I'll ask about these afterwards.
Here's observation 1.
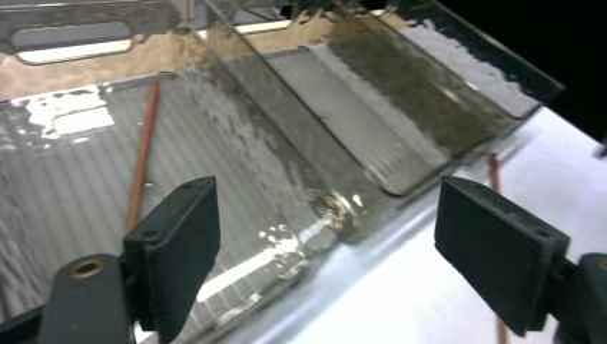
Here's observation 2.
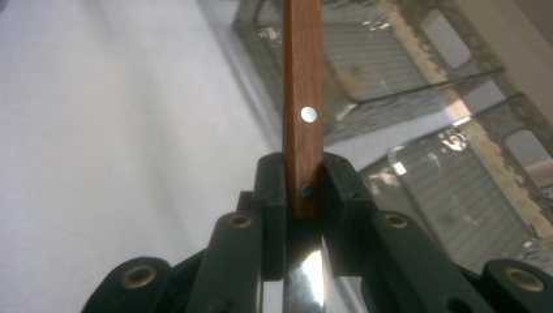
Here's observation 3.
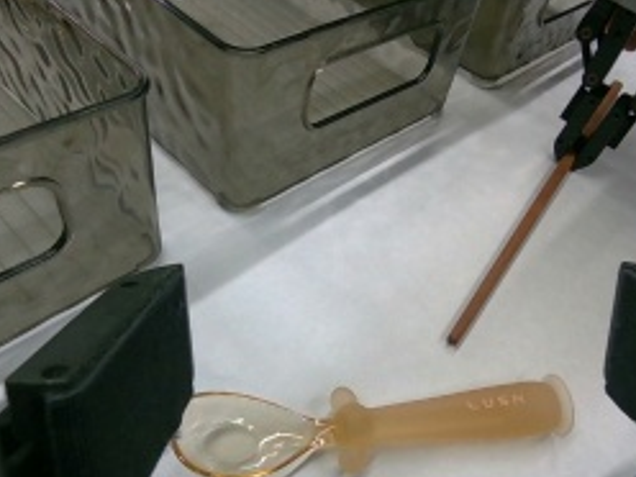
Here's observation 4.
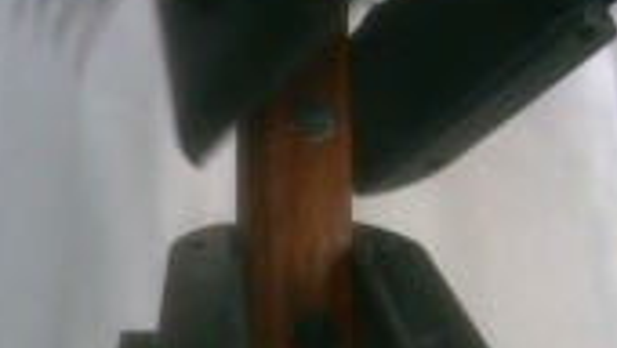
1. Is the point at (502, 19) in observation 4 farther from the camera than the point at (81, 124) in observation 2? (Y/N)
N.
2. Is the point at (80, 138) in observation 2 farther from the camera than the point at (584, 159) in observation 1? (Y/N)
N.
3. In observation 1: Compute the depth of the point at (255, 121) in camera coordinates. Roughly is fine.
Approx. 23 centimeters.
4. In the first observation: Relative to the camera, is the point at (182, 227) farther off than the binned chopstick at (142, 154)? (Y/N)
N.
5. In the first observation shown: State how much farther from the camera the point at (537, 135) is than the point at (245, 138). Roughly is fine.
Approx. 19 centimeters.
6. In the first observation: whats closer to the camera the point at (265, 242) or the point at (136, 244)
The point at (136, 244).
